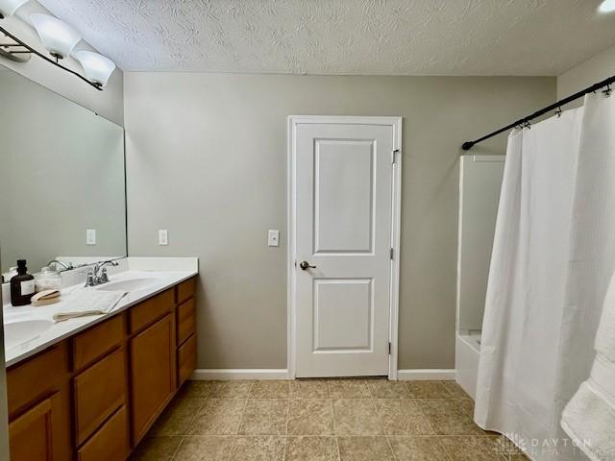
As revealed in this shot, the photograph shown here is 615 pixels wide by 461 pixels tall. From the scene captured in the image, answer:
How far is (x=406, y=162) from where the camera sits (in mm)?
2115

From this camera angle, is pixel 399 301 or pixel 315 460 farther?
pixel 399 301

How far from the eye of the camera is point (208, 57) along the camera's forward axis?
6.21 ft

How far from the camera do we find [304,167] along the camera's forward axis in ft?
6.82

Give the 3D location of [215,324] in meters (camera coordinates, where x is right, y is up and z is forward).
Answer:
(-0.71, -0.72, 2.13)

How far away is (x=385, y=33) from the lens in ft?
5.44

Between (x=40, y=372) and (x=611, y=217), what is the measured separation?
2.27 meters

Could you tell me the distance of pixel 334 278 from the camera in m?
2.12

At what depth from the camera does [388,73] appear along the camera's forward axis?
2068 mm

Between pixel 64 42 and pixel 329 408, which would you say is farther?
pixel 329 408

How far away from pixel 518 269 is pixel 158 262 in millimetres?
2370

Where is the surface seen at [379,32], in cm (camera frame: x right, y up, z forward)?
(43, 118, 165)

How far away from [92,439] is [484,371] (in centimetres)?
197

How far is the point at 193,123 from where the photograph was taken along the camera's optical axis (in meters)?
2.09

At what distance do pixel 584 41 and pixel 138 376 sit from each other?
330cm

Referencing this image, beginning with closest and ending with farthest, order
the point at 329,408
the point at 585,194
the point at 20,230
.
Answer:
the point at 585,194 < the point at 20,230 < the point at 329,408

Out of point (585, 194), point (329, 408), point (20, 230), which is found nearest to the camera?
point (585, 194)

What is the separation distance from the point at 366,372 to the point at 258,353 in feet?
2.78

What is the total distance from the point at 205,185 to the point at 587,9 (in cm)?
253

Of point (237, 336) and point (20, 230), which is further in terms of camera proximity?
point (237, 336)

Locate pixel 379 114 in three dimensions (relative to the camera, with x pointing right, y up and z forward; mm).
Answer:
(544, 880, 2105)

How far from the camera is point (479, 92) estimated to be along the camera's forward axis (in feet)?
6.96

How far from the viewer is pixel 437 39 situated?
1.71 metres
